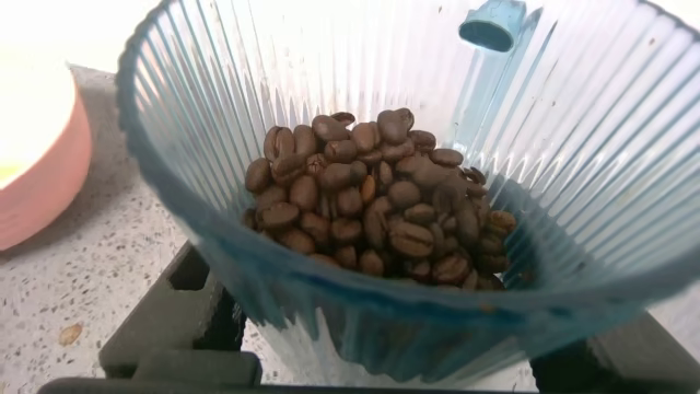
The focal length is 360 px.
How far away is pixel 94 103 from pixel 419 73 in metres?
0.285

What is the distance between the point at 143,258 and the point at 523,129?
22.4cm

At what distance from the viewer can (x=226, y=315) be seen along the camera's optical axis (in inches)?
3.14

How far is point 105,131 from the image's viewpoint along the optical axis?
0.277 m

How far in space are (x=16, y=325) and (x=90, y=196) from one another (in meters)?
0.087

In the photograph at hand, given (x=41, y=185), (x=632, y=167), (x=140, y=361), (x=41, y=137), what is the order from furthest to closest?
(x=41, y=137)
(x=41, y=185)
(x=632, y=167)
(x=140, y=361)

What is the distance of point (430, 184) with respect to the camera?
0.112m

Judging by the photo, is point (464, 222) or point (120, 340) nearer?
point (120, 340)

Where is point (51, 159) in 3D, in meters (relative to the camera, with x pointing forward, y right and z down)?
(0.177, -0.149, -0.021)

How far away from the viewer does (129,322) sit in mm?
69

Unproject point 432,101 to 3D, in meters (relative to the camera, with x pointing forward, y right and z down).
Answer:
(0.147, 0.035, -0.041)

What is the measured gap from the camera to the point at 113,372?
0.063 meters

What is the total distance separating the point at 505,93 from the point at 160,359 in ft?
0.438

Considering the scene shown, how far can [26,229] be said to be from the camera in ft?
0.627

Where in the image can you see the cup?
(273, 66)

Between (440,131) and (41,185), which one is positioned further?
(41,185)

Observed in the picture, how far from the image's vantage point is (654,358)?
0.066m

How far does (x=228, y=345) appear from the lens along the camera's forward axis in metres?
0.079
